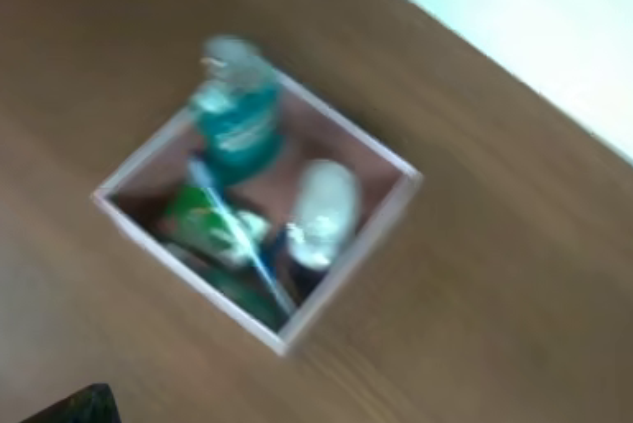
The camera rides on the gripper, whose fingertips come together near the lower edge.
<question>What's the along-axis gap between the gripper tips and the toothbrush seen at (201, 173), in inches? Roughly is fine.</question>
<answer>16</answer>
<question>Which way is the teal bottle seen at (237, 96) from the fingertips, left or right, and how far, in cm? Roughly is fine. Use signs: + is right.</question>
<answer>-12</answer>
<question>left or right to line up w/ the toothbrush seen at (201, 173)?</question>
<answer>left</answer>
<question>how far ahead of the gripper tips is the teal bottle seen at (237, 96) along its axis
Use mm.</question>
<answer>377</answer>
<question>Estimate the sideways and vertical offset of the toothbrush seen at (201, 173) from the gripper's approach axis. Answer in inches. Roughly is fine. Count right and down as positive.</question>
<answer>-7, 4</answer>
